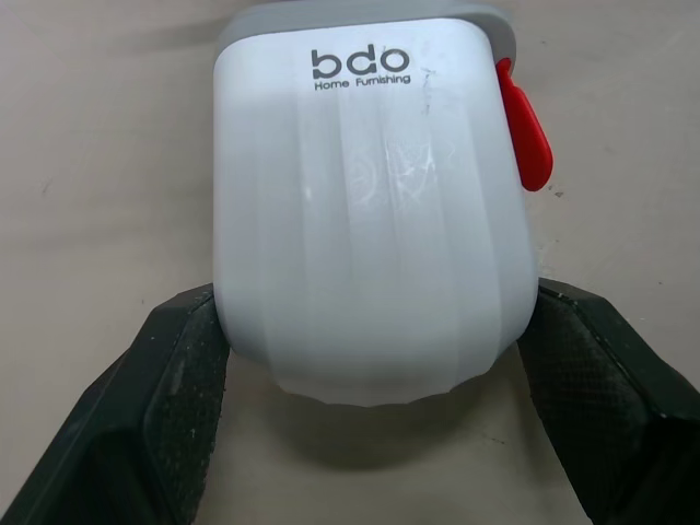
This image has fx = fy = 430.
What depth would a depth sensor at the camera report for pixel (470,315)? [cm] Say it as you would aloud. Seven centimetres.
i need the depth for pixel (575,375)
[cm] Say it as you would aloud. Seven centimetres.
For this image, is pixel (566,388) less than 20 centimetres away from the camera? Yep.
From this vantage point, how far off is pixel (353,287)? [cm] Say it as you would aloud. Seven centimetres.
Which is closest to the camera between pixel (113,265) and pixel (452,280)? Pixel (452,280).
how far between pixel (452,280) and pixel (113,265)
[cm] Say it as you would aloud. Ten centimetres.
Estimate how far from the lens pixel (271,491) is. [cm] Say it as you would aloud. Nine centimetres.
